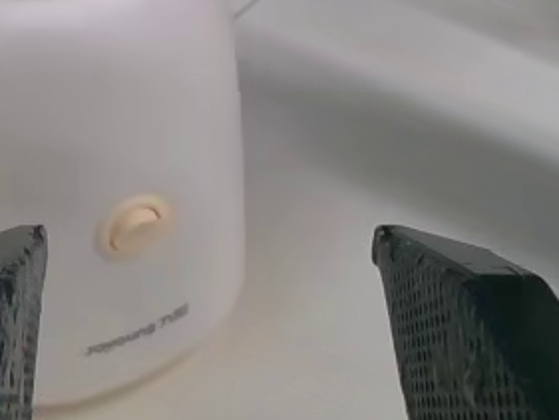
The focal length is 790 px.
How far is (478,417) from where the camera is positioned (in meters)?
0.08

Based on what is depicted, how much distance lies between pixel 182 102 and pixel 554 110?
0.860 ft

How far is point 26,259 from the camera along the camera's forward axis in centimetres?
8.3

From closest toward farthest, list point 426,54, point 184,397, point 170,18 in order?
1. point 170,18
2. point 184,397
3. point 426,54

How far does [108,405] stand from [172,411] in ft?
0.07

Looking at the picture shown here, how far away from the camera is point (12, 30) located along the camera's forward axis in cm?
18.4

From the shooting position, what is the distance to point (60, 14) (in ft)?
0.61

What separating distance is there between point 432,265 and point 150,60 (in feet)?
0.43

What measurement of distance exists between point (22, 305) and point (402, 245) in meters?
0.05

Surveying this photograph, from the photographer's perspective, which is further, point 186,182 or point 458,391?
point 186,182

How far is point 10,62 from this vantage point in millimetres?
187

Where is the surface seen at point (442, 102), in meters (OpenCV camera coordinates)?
(0.080, -0.055, 0.415)

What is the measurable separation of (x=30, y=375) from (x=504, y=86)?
0.38 metres

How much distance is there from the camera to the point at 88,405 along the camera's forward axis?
0.27 meters

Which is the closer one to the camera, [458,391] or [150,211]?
[458,391]

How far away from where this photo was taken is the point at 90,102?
198mm

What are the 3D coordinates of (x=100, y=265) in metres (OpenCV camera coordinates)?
(-0.054, 0.017, 0.229)

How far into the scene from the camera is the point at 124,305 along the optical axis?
245mm

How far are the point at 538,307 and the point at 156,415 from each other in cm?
21.3

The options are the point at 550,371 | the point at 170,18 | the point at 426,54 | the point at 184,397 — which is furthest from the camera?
the point at 426,54

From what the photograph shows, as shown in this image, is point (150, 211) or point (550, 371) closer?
point (550, 371)

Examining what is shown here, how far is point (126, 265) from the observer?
0.767ft

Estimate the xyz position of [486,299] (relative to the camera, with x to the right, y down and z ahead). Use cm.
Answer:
(1.9, 0.8, 7.8)
